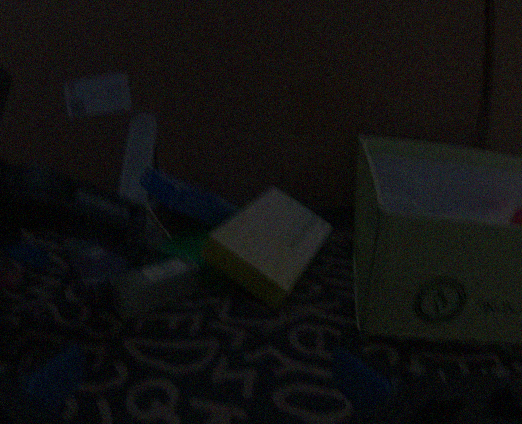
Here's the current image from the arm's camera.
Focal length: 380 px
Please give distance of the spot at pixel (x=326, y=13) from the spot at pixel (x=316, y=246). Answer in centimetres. around 20.0 cm
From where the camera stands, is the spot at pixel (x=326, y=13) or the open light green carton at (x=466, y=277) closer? the open light green carton at (x=466, y=277)
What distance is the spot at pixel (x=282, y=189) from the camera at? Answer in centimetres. around 36.7 cm
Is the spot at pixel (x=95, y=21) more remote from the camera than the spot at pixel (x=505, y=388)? yes
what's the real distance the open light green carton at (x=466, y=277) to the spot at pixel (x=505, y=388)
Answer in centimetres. around 12.4 cm
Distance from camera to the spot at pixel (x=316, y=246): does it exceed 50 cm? no
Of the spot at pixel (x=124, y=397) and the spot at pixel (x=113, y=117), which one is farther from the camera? the spot at pixel (x=113, y=117)
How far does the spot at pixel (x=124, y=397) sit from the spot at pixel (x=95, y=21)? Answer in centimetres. around 32.4 cm
